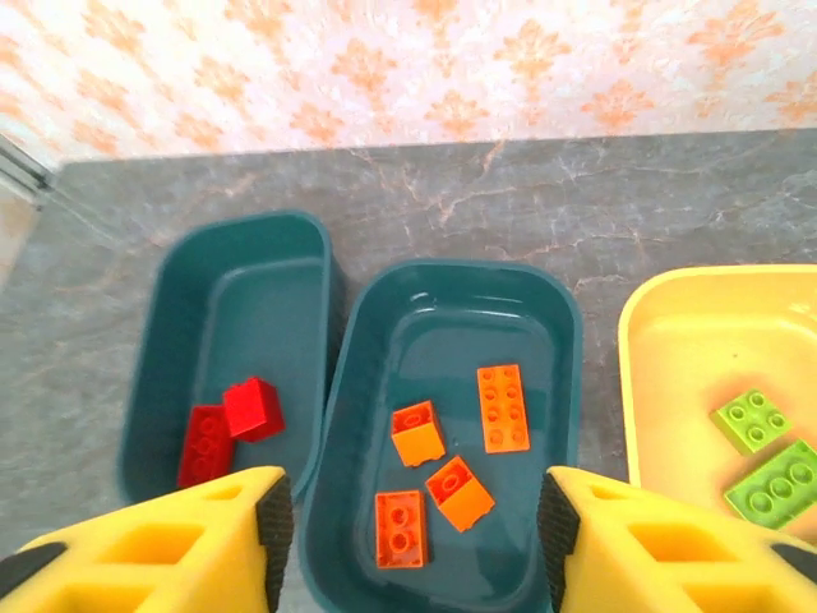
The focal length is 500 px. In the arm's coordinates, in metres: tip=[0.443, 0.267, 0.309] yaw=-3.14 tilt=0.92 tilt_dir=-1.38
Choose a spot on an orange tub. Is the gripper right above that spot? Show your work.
Orange tub: at (675, 332)
Going straight down, the gripper lands at: (514, 526)
Error right in the image ~ 0.129 m
Error up in the image ~ 0.131 m
Image right, in the arm's axes = (cos(yaw), sin(yaw)) = (cos(-3.14), sin(-3.14)) = (-1.000, -0.002)
Image up, in the arm's axes = (-sin(yaw), cos(yaw)) = (0.002, -1.000)
Move = error right * image right + error up * image up = 0.129 * (-1.000, -0.002) + 0.131 * (0.002, -1.000) = (-0.129, -0.131) m
Target = tip + move = (0.443, 0.267) + (-0.129, -0.131) = (0.314, 0.136) m
Length of the move = sqrt((-0.129)**2 + (-0.131)**2) = 0.184 m
Lined up (within 0.02 m)? 0.184 >= 0.02, so no
